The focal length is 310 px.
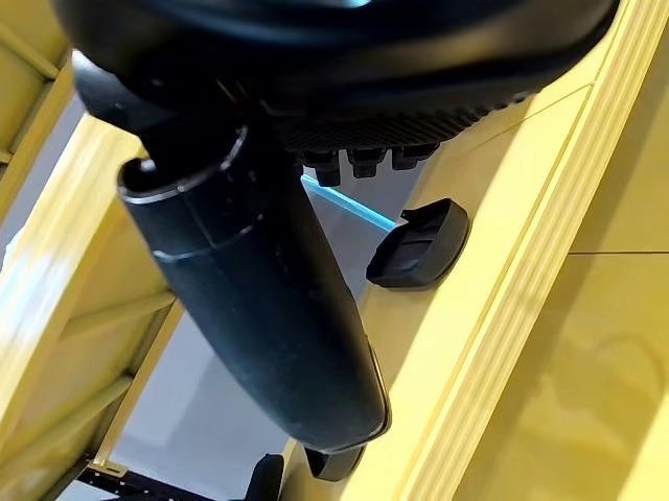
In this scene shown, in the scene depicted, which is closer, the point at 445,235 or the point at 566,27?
the point at 566,27

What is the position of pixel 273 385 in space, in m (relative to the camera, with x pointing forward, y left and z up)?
(0.071, 0.013, -0.029)

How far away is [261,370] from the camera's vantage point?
6.9 cm

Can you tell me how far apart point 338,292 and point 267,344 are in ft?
0.06

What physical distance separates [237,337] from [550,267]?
0.34 metres

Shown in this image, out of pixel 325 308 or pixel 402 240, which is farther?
pixel 402 240

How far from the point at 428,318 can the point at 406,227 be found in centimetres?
20.5

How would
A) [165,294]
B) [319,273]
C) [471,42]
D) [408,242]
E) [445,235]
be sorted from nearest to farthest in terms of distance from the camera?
[471,42], [319,273], [445,235], [408,242], [165,294]

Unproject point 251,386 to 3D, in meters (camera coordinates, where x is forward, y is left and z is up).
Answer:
(0.072, 0.019, -0.030)

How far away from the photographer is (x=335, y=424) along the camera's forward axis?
8.0cm

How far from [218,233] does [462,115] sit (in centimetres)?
5.1

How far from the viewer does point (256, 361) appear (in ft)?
0.22

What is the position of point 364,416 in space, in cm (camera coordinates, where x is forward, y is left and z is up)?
(8.3, -0.8, -4.2)

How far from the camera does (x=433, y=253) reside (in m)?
0.39

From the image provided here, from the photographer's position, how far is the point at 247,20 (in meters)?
0.04

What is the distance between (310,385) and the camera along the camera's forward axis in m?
0.07

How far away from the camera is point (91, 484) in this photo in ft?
2.23

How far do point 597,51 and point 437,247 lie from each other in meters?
0.25

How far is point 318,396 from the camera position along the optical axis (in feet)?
0.24

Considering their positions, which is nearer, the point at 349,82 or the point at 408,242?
the point at 349,82

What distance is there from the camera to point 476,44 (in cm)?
4.6

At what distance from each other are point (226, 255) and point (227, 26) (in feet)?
0.11

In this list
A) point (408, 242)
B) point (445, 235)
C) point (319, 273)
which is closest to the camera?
point (319, 273)
